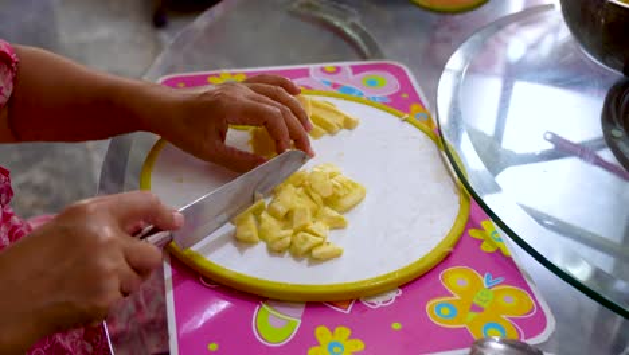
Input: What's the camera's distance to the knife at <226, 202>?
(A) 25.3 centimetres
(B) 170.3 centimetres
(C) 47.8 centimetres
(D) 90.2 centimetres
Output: D
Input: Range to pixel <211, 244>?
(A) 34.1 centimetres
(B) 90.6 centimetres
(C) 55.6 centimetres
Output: B
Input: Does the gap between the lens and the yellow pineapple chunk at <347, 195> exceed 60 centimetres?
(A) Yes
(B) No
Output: A
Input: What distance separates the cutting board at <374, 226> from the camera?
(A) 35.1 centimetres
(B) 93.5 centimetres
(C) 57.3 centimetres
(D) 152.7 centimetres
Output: B
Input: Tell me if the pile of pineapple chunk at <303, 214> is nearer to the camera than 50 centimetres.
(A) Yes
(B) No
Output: B
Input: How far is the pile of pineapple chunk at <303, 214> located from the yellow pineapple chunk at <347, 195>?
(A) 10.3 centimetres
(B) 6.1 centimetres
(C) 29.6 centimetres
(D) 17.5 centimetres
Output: B
